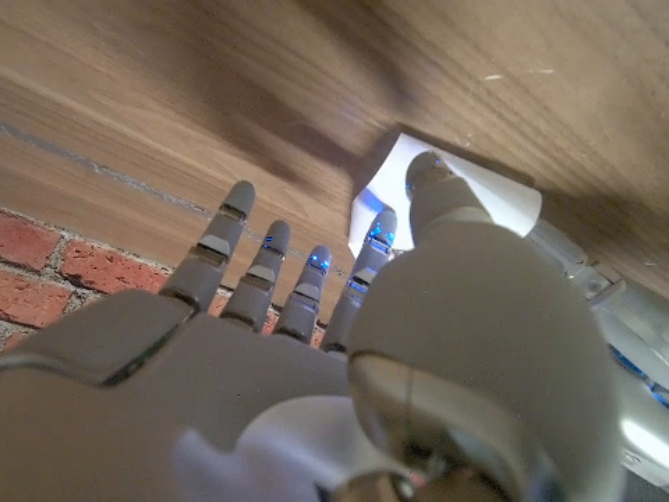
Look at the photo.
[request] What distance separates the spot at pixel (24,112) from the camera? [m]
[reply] I'd estimate 0.208 meters.
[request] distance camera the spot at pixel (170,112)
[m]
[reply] Depth: 0.183 meters.
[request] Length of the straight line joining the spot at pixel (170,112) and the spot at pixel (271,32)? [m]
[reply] approx 0.089 meters
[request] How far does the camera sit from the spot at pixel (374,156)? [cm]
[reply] It's 18.6 centimeters away.
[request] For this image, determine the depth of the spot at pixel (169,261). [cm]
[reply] Somewhere near 46.8 centimeters.
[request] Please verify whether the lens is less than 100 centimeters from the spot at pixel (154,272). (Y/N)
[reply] Y
